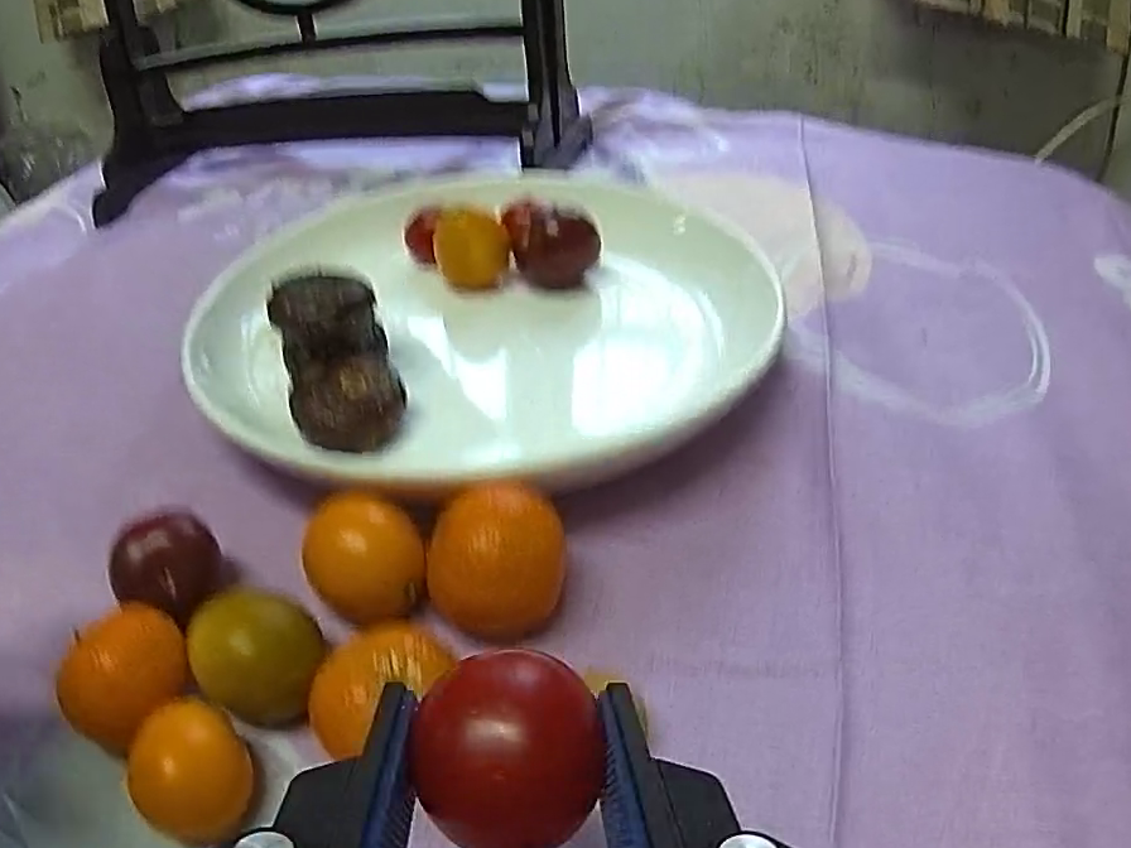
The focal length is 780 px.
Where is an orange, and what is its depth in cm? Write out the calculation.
Location: (500, 541)
Edge pixels: (428, 561), (566, 561)
Apparent size = 566 - 428 = 138 px
True size ~ 3.9 cm
Depth = focal length * true size / apparent size = 780 * 3.9 / 138 = 22.0 cm
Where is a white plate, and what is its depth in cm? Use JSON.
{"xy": [591, 382], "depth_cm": 30.7}
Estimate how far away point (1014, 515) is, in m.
0.241
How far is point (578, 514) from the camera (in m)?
0.266
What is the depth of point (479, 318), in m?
0.352
